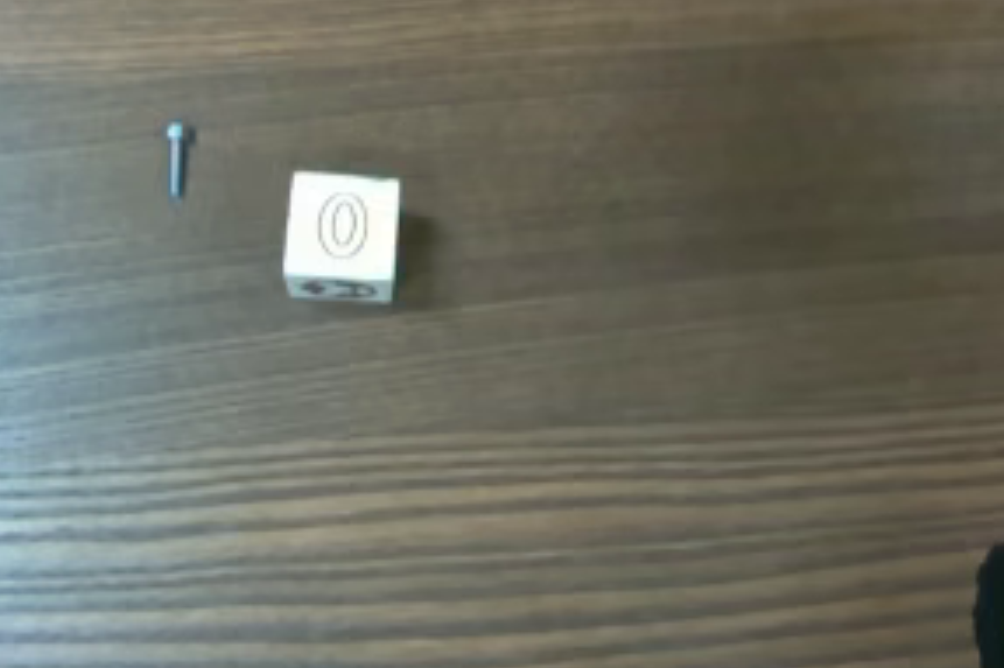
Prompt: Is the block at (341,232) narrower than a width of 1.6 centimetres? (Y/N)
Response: N

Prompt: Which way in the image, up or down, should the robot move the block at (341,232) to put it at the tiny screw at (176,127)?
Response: up

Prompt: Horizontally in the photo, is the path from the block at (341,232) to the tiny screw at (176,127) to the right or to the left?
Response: left

